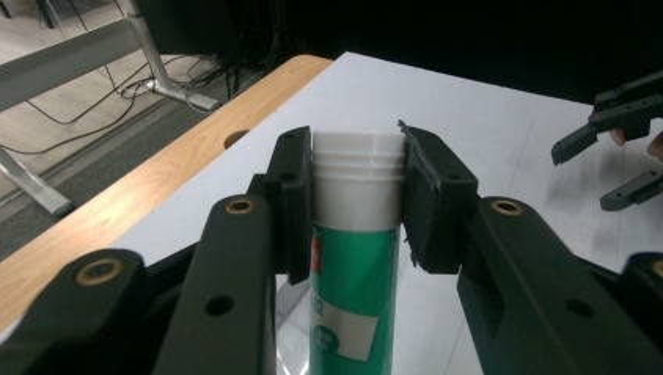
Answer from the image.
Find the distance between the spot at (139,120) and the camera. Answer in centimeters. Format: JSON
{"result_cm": 156.0}

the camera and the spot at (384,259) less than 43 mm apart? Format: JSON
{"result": false}

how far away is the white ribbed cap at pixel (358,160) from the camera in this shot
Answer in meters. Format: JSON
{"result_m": 0.099}

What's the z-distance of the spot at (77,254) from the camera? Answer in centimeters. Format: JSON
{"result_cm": 32.7}

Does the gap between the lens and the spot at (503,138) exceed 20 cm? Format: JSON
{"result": true}

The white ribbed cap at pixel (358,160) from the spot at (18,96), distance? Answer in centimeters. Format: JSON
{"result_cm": 160.3}

